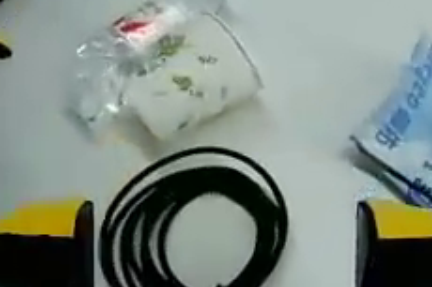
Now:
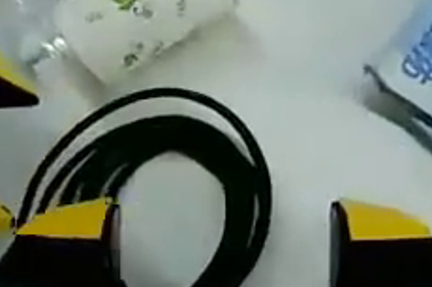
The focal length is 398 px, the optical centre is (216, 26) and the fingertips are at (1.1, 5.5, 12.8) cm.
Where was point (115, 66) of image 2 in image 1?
[171, 130]
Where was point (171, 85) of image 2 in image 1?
[212, 144]
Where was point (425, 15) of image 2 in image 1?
[395, 101]
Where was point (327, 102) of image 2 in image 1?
[321, 160]
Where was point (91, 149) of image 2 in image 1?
[150, 189]
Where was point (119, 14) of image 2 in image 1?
[178, 93]
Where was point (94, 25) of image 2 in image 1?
[158, 99]
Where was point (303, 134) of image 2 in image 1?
[305, 181]
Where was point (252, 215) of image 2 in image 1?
[274, 237]
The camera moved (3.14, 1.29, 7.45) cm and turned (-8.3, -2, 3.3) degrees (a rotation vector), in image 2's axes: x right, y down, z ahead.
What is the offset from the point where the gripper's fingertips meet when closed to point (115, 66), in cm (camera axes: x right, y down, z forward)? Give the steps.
Same point in image 1: (171, 130)
Lens distortion: small
Without the rotation = (171, 130) rotated by (8.3, 2, -3.3) degrees = (190, 72)
Shift in x = 190 - 115 = 75 px
Pixels from centre = 190 - 216 = -26 px
Depth = (focal length × move right - pixels from centre × move ahead) / shift = (398 × 3.14 - (-26) × 7.45) / 75 = (1249.72 - (-193.7)) / 75 = 1443.42 / 75 = 19.2 cm
Right of the camera = (x - centre x) × depth / focal length = (115 - 216) × 19.2 / 398 = -4.9 cm
Down from the camera = (y - centre y) × depth / focal length = (66 - 26) × 19.2 / 398 = 1.9 cm
Offset = (right, down, depth) - fingertips = (-4.9, 1.9, 19.2) - (1.1, 5.5, 12.8) = (-6.0, -3.6, 6.4) cm
Between the fingers? no
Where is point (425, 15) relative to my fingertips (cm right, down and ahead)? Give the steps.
Same point in image 1: (395, 101)
Lens distortion: too large to triangulate
Estimated depth ≈ 15.4 cm
Right of the camera ≈ 9.0 cm
Down from the camera ≈ -0.4 cm
Offset = (right, down, depth) - fingertips = (9.0, -0.4, 15.4) - (1.1, 5.5, 12.8) = (7.9, -5.9, 2.6) cm
Between the fingers? no
